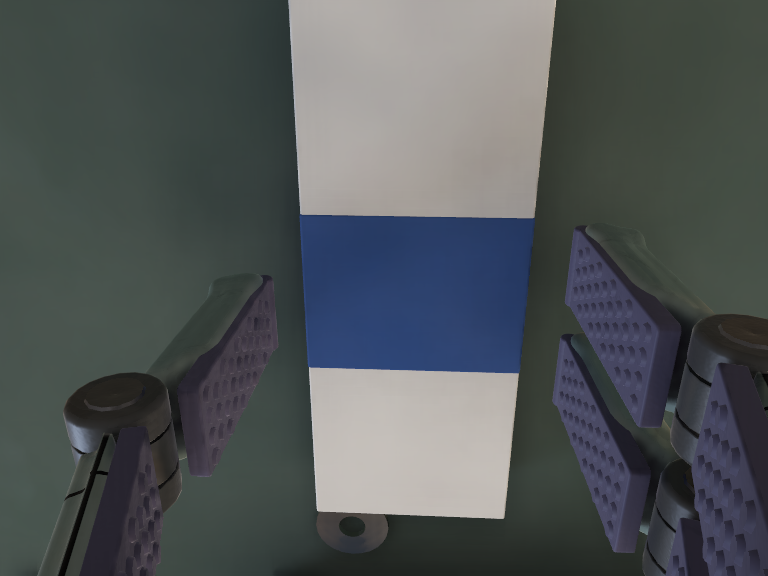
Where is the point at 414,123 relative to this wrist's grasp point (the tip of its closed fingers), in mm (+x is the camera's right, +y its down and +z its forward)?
(0, -48, 8)

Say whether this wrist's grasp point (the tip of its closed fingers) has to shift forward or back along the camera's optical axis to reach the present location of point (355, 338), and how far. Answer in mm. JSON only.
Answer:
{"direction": "forward", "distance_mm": 30}

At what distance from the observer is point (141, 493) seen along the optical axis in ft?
0.270

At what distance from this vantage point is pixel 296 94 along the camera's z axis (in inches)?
5.36

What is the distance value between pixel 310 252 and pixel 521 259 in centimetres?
5.0

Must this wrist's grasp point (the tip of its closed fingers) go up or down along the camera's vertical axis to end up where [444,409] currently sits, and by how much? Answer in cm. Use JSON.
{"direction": "down", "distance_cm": 2.0}

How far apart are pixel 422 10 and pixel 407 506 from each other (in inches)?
5.15

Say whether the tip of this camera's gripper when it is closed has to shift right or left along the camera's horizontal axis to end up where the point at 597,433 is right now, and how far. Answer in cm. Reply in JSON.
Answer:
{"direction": "right", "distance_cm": 3.3}

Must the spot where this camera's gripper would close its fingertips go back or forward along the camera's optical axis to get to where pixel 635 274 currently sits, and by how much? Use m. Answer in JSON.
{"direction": "back", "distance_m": 0.023}

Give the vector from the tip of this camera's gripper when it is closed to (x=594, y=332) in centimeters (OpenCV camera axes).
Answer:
(3.3, -0.4, -1.2)

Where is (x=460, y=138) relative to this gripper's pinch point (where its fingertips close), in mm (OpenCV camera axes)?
(10, -45, 8)

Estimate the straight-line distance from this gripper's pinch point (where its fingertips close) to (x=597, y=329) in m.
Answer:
0.036

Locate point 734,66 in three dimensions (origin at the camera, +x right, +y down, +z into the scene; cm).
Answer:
(8.2, -5.2, 14.7)

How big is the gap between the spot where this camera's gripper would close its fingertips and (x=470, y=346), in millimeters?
33

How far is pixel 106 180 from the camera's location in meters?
0.167

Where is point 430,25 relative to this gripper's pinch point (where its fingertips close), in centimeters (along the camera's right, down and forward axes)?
(0.3, -6.6, 0.0)

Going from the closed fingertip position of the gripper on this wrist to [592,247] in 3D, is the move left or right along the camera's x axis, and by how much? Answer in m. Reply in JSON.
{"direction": "right", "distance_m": 0.034}

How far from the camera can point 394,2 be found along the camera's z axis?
12.8 centimetres

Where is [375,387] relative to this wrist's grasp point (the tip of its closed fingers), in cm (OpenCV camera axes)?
(-0.9, 1.4, 3.5)

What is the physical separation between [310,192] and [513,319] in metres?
0.058
